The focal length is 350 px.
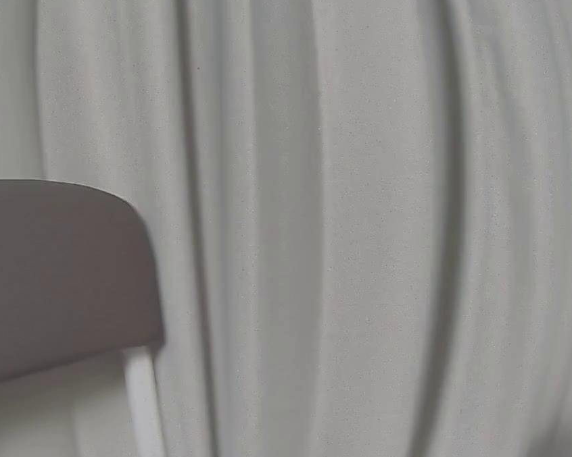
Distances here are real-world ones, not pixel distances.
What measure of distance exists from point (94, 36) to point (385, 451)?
0.691 m

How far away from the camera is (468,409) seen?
455mm

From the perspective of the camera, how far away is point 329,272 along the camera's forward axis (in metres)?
0.460

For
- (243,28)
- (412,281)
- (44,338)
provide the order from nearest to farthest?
(44,338) → (243,28) → (412,281)

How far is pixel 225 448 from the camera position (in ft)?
1.175

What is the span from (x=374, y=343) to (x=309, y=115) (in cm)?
29.5

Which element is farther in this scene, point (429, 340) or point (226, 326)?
point (429, 340)

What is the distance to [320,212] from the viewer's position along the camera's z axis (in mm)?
460

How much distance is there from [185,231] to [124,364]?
209 mm

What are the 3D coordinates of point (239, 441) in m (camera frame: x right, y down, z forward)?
(-0.046, 0.236, 0.340)

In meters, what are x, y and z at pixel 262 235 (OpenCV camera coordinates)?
(-0.022, 0.007, 0.349)

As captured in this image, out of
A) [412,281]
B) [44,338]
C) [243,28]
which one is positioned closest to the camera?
[44,338]

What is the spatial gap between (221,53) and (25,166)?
26.3 centimetres

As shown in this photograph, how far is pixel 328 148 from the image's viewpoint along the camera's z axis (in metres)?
0.470

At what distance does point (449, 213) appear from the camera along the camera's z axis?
46.7 cm

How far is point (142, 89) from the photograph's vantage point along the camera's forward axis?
38.3 centimetres

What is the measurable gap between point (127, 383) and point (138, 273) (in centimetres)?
16.6

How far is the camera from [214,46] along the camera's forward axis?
37.3 centimetres

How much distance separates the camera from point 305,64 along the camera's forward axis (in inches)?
17.10

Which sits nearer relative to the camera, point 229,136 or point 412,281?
point 229,136

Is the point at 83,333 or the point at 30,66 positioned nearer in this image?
the point at 83,333

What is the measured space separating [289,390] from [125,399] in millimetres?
238

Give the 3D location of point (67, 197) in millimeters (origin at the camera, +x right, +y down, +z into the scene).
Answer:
(-231, -45, 339)
